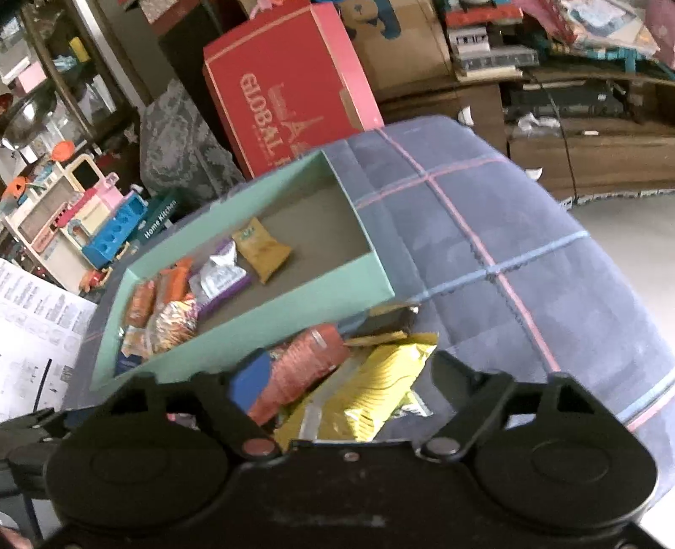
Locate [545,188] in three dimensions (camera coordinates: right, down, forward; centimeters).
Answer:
(54.5, -25.0, 72.9)

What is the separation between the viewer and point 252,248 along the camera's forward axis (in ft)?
1.258

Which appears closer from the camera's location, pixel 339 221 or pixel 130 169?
pixel 339 221

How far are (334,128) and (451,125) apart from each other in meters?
0.248

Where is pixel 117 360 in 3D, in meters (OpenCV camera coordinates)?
(-0.326, 0.116, 0.340)

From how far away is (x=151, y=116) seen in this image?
1005mm

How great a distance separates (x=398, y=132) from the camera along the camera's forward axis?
19.94 inches

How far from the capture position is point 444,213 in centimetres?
32.3

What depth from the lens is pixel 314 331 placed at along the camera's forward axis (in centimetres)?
26.2

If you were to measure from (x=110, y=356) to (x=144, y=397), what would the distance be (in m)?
0.386

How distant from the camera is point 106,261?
2.536ft

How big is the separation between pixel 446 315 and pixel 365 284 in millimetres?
71

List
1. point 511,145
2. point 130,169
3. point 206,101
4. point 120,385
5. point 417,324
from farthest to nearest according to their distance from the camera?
point 130,169 > point 206,101 > point 511,145 > point 120,385 > point 417,324

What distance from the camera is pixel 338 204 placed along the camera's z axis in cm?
39.5

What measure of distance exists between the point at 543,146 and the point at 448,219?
57.8cm

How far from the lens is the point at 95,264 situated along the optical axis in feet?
2.542

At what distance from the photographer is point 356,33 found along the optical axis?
21.26 inches

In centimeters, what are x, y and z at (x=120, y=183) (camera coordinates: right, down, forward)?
(-96.2, -39.5, 101.2)

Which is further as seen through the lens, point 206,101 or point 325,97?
point 206,101

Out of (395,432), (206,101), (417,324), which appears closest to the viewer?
(395,432)

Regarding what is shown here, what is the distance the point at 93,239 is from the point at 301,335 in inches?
37.01

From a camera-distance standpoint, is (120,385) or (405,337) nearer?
(405,337)

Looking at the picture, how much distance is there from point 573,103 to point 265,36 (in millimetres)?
801
